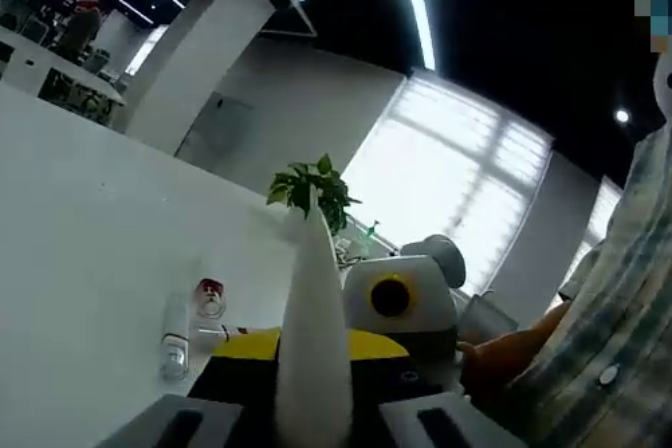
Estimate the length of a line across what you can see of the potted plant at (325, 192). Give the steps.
Actual size ≈ 33.8 cm
Endpoints: (282, 172), (350, 204)
Size in the image = √((350 - 282)² + (204 - 172)²) = 75 px
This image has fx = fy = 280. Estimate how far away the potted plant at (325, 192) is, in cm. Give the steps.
Distance from the camera = focal length · actual size / size in the image = 280 · 33.8 / 75 = 126.2 cm
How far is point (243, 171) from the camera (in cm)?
324.5
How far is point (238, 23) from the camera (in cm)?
252.5
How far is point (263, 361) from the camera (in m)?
0.079
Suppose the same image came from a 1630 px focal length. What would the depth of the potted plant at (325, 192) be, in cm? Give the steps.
Distance from the camera = focal length · actual size / size in the image = 1630 · 33.8 / 75 = 734.6 cm
